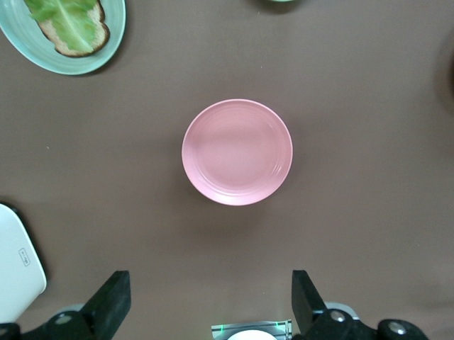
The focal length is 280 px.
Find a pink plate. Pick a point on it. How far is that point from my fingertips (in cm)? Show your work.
Where the fingertips would meet: pixel (211, 276), depth ≈ 16.4 cm
Pink plate: pixel (237, 151), depth ≈ 51.1 cm
Forward = object depth − fingertip depth = 51.1 − 16.4 = 34.7 cm
Right of the fingertips ≈ 2.5 cm
Down from the fingertips ≈ -10.2 cm
Straight-line distance = √(forward² + right² + down²) = √(34.7² + 2.5² + (-10.2)²) = 36.3 cm
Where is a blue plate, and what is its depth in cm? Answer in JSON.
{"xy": [21, 30], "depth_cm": 43.2}
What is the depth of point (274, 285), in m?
0.615
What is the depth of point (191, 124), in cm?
47.1
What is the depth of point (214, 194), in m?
0.522
